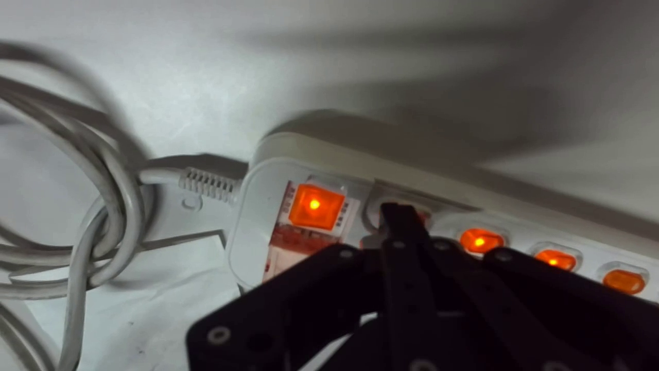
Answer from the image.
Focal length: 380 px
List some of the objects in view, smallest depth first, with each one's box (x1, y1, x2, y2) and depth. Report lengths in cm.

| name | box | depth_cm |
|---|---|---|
| white power strip | [228, 133, 659, 301] | 15.9 |
| white power cable | [0, 42, 240, 371] | 20.3 |
| white paper sheet | [27, 237, 239, 371] | 23.5 |

